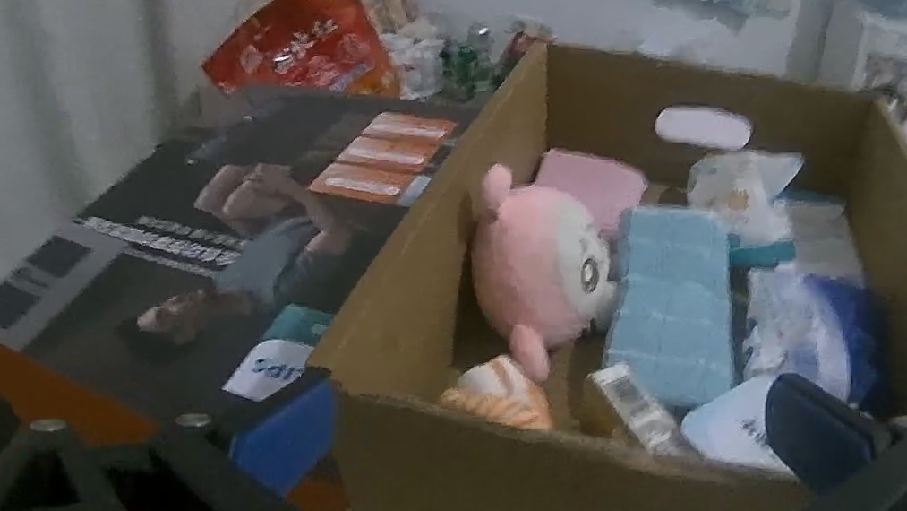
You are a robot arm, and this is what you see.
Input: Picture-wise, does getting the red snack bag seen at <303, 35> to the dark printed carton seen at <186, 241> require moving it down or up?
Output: down
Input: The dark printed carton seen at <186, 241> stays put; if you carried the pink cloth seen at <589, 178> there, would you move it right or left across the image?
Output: left
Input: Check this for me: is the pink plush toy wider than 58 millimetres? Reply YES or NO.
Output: YES
